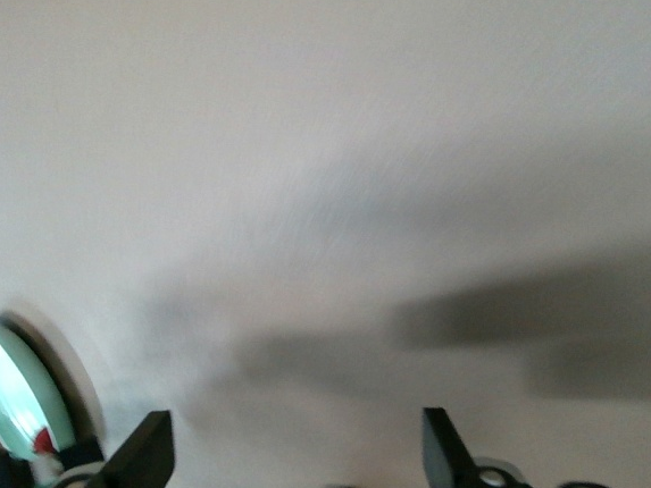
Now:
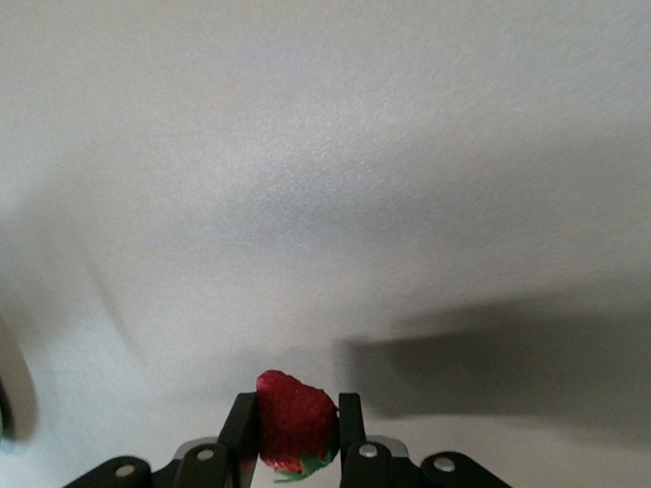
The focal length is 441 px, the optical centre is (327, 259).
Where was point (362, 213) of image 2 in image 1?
[383, 314]
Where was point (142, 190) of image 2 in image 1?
[204, 274]
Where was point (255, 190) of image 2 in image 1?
[297, 286]
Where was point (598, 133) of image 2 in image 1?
[561, 278]
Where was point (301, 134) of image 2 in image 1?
[335, 250]
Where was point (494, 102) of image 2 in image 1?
[483, 247]
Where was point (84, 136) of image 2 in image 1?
[157, 228]
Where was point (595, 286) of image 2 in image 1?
[564, 388]
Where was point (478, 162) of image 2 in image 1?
[472, 288]
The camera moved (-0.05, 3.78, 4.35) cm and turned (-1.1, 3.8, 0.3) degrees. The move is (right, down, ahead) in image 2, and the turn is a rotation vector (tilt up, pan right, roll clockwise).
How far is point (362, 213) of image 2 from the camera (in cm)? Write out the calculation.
In image 1: (383, 314)
Lens distortion: small
Without the rotation = (383, 314) rotated by (1.1, -3.8, -0.3) degrees = (354, 305)
Shift in y = 305 - 213 = 92 px
Pixels from centre = 305 - 259 = 46 px
Depth = (focal length · move down - pixels from centre · move ahead) / shift = (441 · 3.78 - 46 · 4.35) / 92 = (1666.98 - 200.1) / 92 = 1466.88 / 92 = 15.9 cm
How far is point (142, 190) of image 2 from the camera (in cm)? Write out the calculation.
In image 1: (204, 274)
Lens distortion: small
Without the rotation = (204, 274) rotated by (1.1, -3.8, -0.3) degrees = (172, 266)
Shift in y = 266 - 190 = 76 px
Pixels from centre = 266 - 259 = 7 px
Depth = (focal length · move down - pixels from centre · move ahead) / shift = (441 · 3.78 - 7 · 4.35) / 76 = (1666.98 - 30.45) / 76 = 1636.53 / 76 = 21.5 cm
